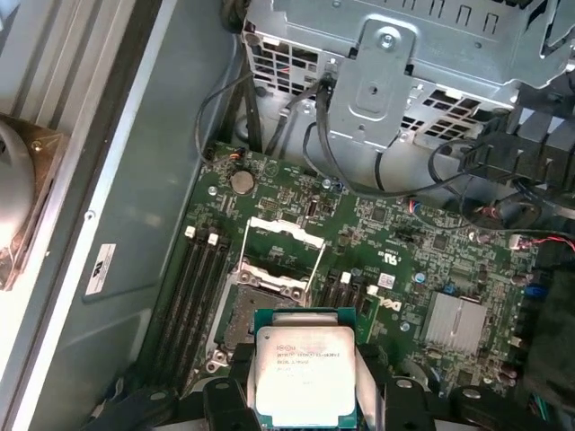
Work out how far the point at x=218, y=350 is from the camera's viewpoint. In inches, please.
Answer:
about 11.8 inches
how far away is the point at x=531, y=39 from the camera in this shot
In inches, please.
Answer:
about 8.5 inches
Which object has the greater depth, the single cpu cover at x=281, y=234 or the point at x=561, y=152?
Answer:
the single cpu cover at x=281, y=234
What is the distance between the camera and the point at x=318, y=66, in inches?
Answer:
about 10.4 inches
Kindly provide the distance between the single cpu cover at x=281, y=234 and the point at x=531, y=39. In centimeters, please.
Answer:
about 21.9 centimeters
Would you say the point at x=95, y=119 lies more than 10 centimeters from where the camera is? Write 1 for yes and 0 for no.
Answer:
1
